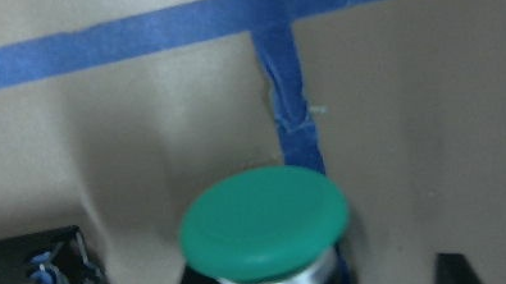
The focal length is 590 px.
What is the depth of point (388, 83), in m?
0.150
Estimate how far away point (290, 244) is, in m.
0.120
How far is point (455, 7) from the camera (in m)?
0.145
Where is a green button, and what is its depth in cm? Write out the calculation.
Pixel: (264, 221)
Endpoints: (184, 250), (344, 197)
Size in the image = √((344 - 184)² + (250 - 197)²) = 169 px
Actual size ≈ 3.6 cm
Depth = focal length × actual size / size in the image = 590 × 3.6 / 169 = 12.6 cm
